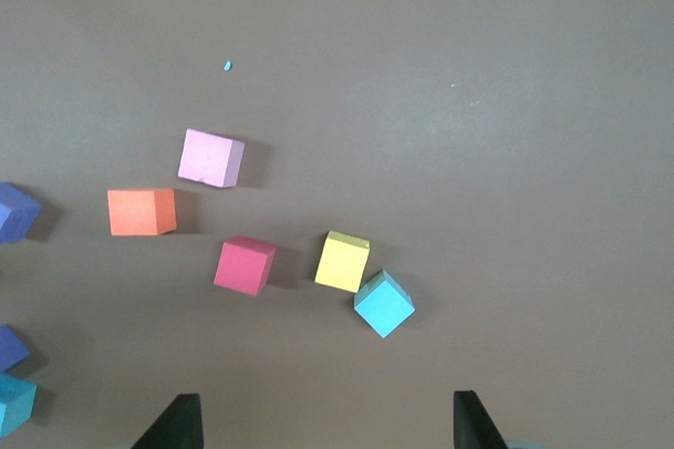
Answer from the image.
Q: Should I advise someone starting from the pink block @ (x=247, y=257) to search to the left in the image for the light blue block @ (x=384, y=305)?
A: no
Q: If the image were flipped left-to-right, on which side of the light blue block @ (x=384, y=305) would the pink block @ (x=247, y=257) be, right or left?
A: right
